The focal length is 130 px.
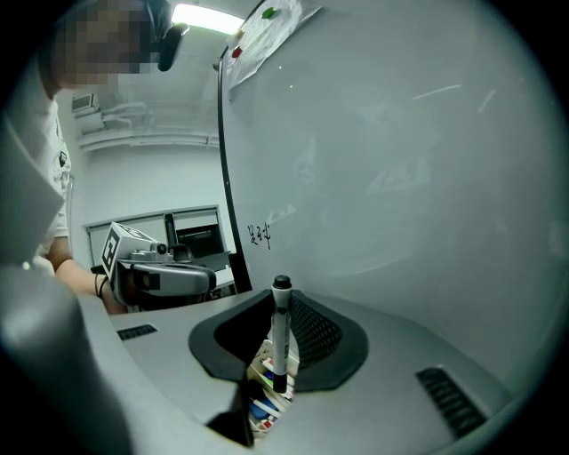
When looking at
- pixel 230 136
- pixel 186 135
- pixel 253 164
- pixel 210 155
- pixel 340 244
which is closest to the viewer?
pixel 340 244

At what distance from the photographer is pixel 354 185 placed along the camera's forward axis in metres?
0.075

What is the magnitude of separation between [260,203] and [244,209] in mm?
38

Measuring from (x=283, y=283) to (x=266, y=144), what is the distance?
5.31 inches

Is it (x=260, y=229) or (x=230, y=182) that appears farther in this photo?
(x=230, y=182)

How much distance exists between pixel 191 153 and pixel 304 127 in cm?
265.9

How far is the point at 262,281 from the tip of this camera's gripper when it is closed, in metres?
0.075

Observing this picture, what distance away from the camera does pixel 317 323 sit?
0.232 feet

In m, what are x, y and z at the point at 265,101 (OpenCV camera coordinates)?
(-0.022, -0.137, 0.115)

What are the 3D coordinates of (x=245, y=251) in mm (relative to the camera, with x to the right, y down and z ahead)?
(-60, 37, 196)

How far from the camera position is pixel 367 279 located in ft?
0.249

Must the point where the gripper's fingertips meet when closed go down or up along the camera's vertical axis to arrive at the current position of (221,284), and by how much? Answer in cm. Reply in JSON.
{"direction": "down", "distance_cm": 60.4}

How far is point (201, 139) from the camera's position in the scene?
1.697 metres

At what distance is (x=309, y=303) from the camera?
84 millimetres

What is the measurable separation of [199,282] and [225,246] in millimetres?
2163

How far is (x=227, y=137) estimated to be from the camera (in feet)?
0.636

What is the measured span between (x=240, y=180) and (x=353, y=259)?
166 millimetres

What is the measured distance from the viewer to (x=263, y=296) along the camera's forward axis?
98mm

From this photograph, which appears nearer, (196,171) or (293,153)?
(293,153)

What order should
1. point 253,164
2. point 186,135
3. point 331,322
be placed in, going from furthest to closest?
point 186,135 > point 253,164 > point 331,322

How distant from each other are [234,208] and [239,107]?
15.5 cm

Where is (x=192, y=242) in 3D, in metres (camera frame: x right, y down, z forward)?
(-1.472, 0.249, 1.879)

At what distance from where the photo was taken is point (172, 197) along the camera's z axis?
167.7 cm

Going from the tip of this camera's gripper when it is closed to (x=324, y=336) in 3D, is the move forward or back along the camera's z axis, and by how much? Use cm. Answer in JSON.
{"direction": "back", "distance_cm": 4.3}

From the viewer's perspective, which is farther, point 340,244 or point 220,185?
point 220,185

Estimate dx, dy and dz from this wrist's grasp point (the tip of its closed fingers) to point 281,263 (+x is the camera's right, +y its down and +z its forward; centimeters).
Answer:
(0.3, -1.4, 3.1)

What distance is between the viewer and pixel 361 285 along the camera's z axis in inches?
3.11
